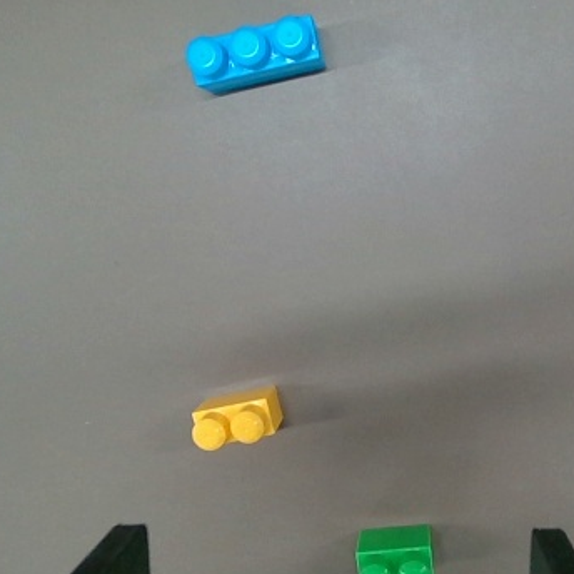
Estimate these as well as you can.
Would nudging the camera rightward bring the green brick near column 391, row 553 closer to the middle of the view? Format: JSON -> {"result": "yes"}
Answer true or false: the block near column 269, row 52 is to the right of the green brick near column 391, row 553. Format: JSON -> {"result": "false"}
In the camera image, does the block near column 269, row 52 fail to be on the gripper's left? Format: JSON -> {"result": "no"}
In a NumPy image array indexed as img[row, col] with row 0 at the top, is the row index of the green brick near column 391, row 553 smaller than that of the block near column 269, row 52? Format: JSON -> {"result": "no"}
